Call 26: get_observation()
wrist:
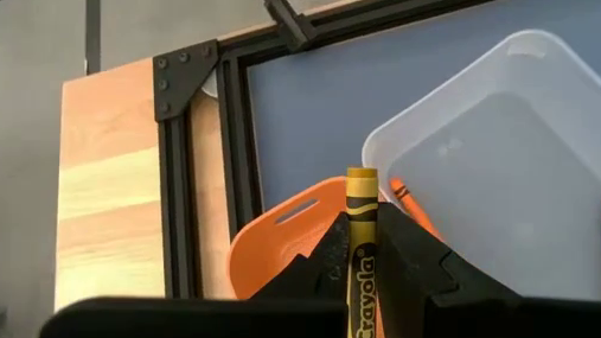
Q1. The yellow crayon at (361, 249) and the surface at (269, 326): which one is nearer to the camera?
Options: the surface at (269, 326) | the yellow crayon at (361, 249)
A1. the surface at (269, 326)

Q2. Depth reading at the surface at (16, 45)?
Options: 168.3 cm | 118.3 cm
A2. 168.3 cm

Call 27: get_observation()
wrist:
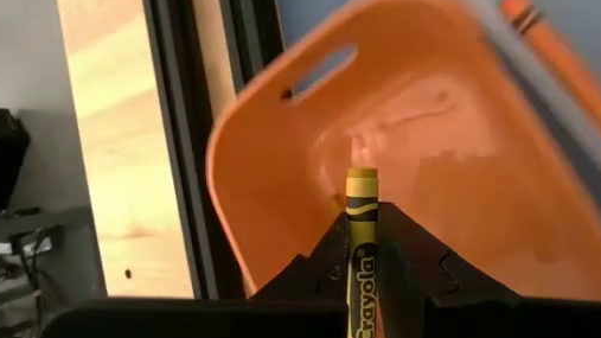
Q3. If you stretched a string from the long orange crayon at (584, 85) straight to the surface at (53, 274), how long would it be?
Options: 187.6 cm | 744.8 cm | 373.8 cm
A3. 187.6 cm

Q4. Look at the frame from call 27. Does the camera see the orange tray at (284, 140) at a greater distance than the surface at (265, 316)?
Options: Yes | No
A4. Yes

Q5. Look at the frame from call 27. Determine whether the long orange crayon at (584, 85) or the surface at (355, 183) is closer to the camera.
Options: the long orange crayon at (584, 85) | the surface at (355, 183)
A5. the surface at (355, 183)

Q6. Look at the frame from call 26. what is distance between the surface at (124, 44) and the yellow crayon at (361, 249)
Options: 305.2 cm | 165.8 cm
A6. 165.8 cm

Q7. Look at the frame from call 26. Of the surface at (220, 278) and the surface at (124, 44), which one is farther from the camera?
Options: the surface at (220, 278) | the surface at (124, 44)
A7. the surface at (124, 44)

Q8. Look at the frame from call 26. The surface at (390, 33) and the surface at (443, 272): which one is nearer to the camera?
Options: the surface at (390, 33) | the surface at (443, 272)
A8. the surface at (443, 272)

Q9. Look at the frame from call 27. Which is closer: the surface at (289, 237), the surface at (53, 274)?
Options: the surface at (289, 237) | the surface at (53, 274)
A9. the surface at (289, 237)

